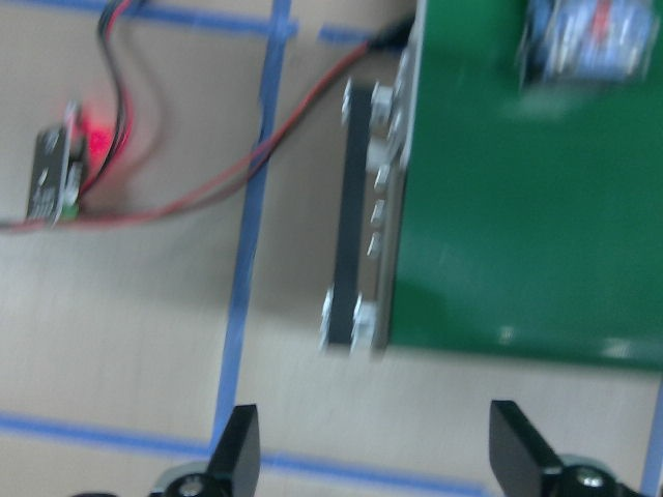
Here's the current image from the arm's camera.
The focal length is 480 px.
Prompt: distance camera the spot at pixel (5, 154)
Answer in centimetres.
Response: 26.4

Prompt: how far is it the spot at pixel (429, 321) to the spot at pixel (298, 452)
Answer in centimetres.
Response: 13.3

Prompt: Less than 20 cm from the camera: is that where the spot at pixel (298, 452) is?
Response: No.

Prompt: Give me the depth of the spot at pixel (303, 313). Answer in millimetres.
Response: 267

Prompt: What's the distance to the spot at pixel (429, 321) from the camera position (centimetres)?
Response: 18.8

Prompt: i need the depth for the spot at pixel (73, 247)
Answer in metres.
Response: 0.266

